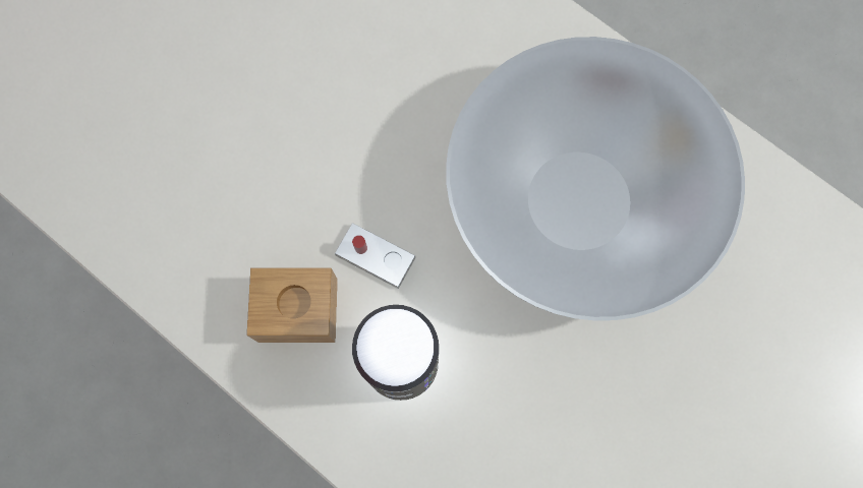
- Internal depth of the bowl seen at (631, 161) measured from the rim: 80mm
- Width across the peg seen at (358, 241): 12mm
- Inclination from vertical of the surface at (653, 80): 33°
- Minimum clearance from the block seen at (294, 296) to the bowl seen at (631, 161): 115mm
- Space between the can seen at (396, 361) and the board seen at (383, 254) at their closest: 34mm
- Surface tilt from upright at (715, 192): 36°
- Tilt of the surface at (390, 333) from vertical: 90°
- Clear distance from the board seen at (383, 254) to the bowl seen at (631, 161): 65mm
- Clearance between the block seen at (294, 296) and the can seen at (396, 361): 29mm
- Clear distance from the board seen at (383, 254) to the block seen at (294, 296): 18mm
